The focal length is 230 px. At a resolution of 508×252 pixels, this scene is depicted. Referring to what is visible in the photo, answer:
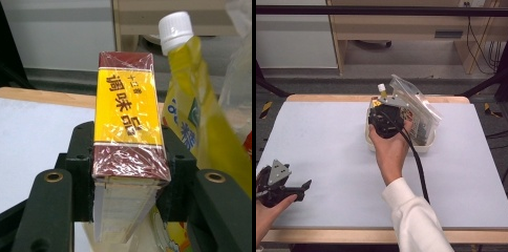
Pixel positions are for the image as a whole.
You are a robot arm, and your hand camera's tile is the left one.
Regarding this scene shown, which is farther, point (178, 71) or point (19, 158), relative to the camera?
point (19, 158)

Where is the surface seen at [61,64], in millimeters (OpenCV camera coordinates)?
(-442, -421, 1520)

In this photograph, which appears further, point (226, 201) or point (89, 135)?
point (89, 135)

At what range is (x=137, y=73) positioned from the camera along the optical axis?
0.098 m

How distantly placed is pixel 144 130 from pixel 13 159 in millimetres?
320

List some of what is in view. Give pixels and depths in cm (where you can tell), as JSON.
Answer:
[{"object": "wrapped box", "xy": [128, 130], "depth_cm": 8.2}, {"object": "yellow pouch", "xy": [199, 126]}]

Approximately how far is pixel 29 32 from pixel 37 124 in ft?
4.054

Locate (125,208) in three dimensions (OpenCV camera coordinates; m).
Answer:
(0.000, 0.033, 0.091)

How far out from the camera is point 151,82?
9.6 centimetres

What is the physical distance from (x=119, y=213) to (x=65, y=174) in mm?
37

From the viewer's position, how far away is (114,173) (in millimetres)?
72

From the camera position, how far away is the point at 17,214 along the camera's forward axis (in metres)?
0.064

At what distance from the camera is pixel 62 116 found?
0.409 metres

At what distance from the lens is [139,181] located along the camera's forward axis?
7.5 centimetres

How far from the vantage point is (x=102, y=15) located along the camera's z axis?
4.121 feet

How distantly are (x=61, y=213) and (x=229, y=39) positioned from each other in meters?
2.105

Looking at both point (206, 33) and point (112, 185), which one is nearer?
point (112, 185)

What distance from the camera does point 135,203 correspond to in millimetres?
87
